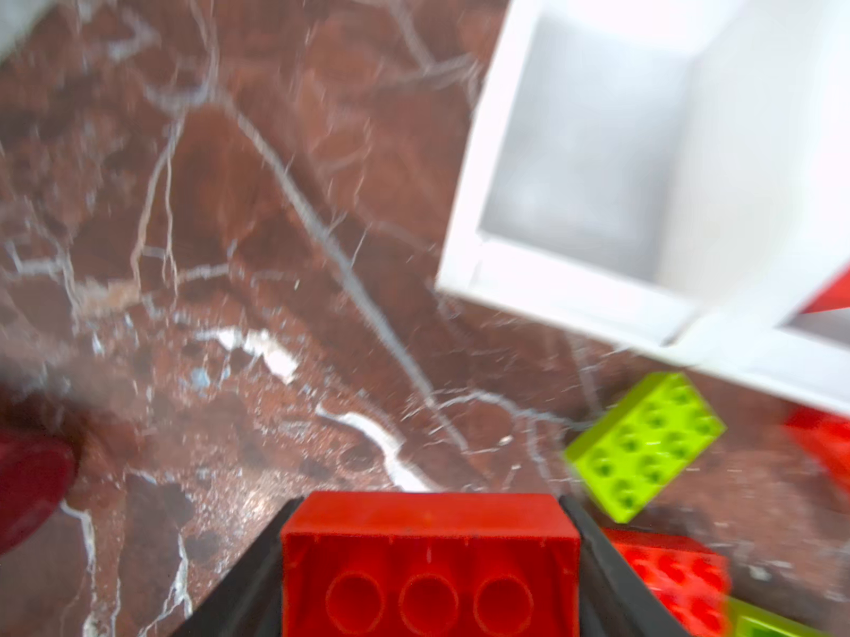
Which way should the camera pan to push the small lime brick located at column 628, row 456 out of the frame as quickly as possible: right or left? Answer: Left
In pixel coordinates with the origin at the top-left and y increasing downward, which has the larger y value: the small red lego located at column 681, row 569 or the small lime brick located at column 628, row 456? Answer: The small red lego
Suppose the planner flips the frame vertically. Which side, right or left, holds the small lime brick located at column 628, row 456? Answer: Right
